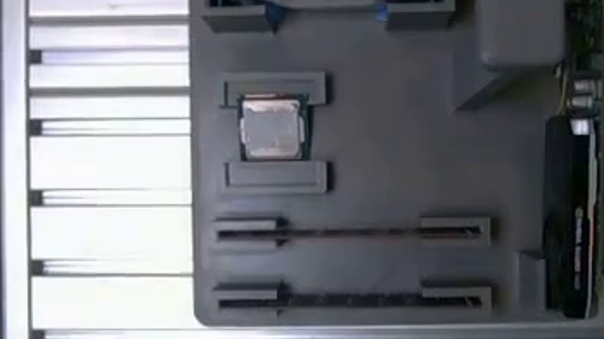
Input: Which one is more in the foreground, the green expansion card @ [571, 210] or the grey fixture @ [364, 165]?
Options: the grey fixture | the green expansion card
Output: the green expansion card
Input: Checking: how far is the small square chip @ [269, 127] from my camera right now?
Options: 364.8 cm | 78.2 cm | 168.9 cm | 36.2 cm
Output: 36.2 cm
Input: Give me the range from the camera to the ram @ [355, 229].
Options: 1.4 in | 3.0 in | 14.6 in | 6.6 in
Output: 14.6 in
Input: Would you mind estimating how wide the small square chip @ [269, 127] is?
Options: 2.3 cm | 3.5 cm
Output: 3.5 cm
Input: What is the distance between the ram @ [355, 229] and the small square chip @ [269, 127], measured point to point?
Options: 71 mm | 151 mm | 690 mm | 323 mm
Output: 71 mm
